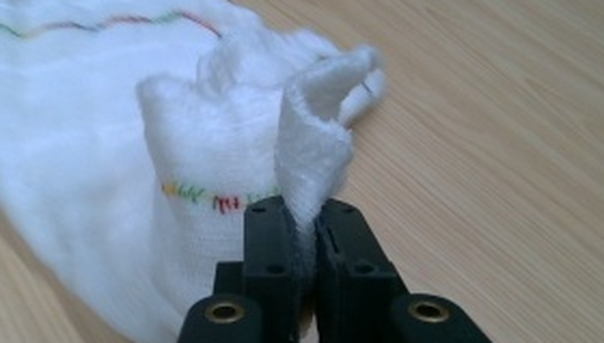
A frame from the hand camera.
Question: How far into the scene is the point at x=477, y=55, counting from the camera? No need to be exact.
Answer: About 29 cm

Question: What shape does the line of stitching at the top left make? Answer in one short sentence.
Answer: It makes a gently wavy line.

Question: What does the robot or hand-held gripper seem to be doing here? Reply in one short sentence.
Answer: It seems to be picking up or folding a white cloth.

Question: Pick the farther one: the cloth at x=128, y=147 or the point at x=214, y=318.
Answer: The cloth at x=128, y=147

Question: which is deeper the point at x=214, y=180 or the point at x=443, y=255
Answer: The point at x=443, y=255

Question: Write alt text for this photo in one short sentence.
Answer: Black gripper jaws pinch a fold of white cloth with multicoloured stitching above a wood-grain surface.

